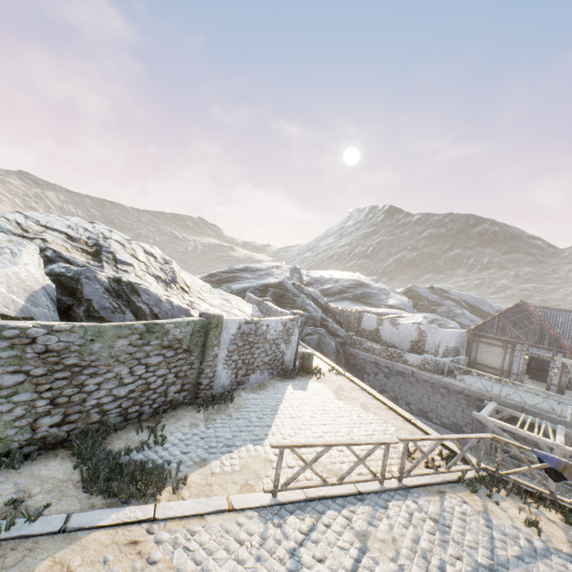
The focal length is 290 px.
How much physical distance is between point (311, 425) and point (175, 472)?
470 centimetres

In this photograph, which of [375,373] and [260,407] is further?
[375,373]

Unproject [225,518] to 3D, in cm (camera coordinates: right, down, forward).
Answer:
(-119, 459, 564)

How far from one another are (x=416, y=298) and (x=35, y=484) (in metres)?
43.4

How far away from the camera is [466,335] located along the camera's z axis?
918 inches

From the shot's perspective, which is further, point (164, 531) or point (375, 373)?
point (375, 373)

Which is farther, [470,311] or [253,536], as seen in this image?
[470,311]

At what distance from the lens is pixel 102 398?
754 centimetres

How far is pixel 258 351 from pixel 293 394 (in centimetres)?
236

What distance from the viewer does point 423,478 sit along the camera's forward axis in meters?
7.83

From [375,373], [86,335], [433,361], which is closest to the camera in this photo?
[86,335]

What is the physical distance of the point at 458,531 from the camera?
6.27 m

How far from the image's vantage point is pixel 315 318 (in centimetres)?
2420

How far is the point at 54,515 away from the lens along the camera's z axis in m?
5.09

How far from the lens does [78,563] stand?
14.5 feet

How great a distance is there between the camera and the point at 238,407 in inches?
405

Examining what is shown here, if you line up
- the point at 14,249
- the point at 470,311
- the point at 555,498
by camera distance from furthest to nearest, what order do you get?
the point at 470,311 > the point at 14,249 > the point at 555,498

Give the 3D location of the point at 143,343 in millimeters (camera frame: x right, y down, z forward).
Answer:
(-4120, 1666, 8266)

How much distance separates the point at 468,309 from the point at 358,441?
40383mm

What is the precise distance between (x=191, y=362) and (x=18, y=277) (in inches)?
219

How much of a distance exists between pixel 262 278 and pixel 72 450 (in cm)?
2499

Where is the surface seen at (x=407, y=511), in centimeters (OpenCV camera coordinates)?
(282, 521, 661)

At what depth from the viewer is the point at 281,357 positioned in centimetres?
1423
